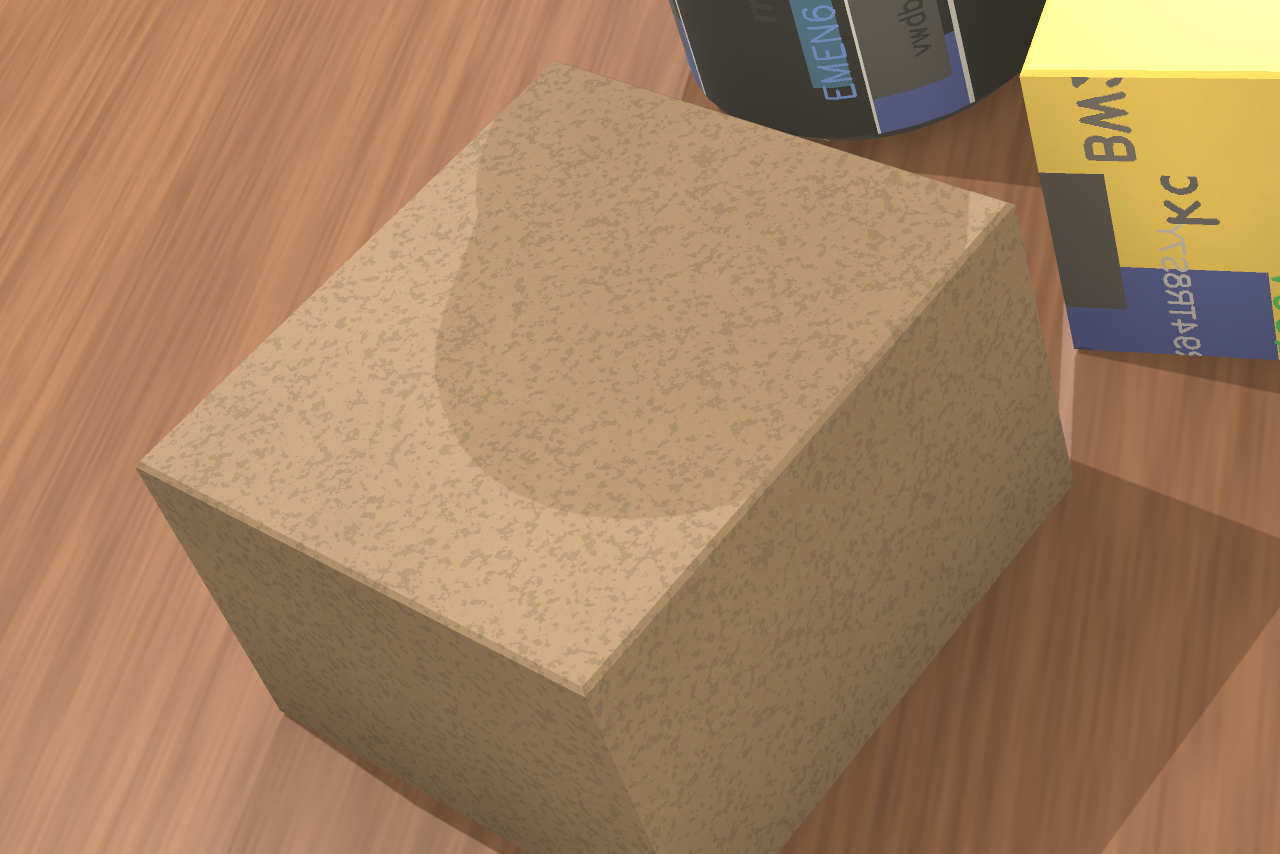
Input: Is the box seen at [627, 470] nearer than 10 inches to the camera or not? Format: JSON
Output: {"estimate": false}
Input: How long would a straight line from the spot at [1119, 201] to the box seen at [627, 470] be? In inches, please. Format: JSON
Output: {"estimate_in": 4.0}
Input: What's the range from the camera to the spot at [1119, 201]? In inches, please. Format: JSON
Output: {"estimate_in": 15.8}
